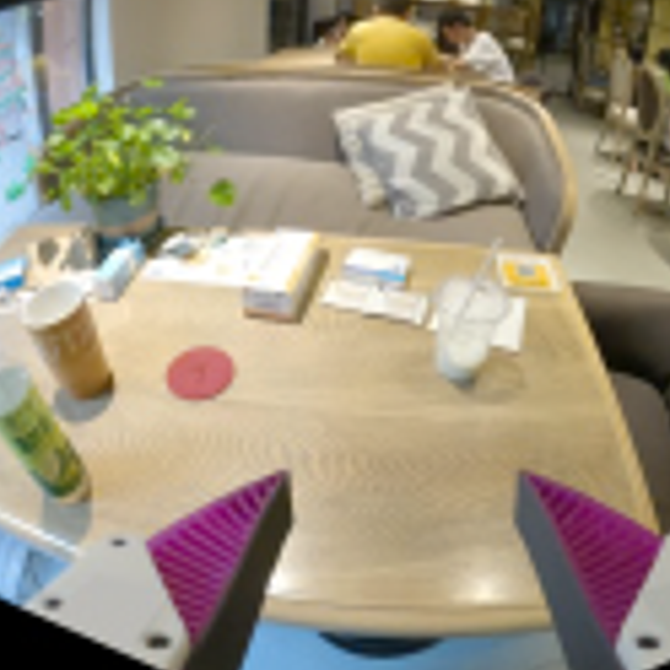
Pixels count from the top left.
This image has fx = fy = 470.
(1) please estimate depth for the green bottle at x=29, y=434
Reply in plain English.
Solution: Looking through the camera, the green bottle at x=29, y=434 is about 36.1 centimeters away.
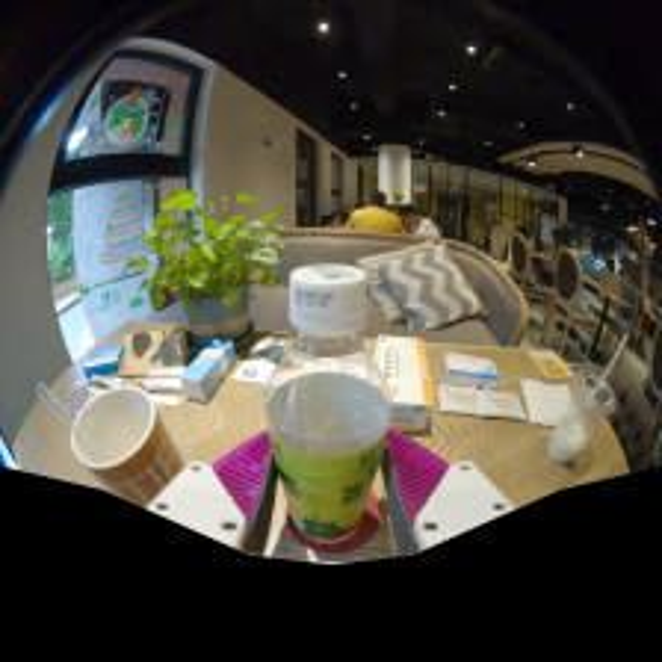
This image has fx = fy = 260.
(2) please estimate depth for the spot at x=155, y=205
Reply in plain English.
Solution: Looking through the camera, the spot at x=155, y=205 is about 118.3 centimeters away.
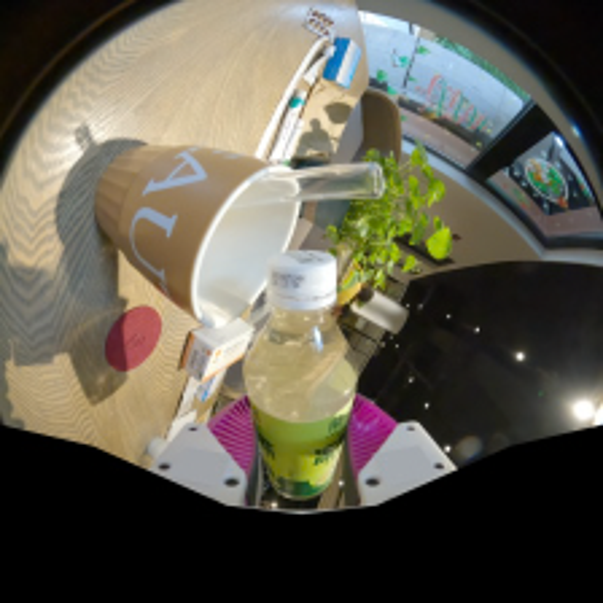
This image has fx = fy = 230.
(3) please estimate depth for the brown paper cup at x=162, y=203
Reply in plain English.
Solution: Looking through the camera, the brown paper cup at x=162, y=203 is about 7.7 centimeters away.
